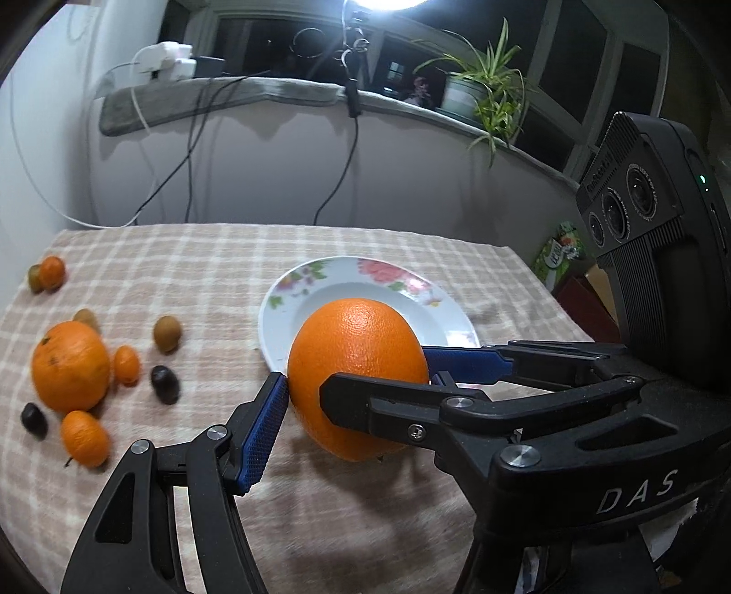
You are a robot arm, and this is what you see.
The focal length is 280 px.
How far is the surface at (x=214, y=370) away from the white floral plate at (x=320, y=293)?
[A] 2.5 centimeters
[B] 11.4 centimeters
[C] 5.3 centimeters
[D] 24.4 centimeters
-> B
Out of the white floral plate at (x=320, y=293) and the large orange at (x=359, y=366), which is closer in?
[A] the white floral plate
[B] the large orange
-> B
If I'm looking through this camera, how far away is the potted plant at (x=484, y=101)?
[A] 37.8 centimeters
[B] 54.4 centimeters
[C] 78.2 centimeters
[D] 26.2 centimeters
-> A
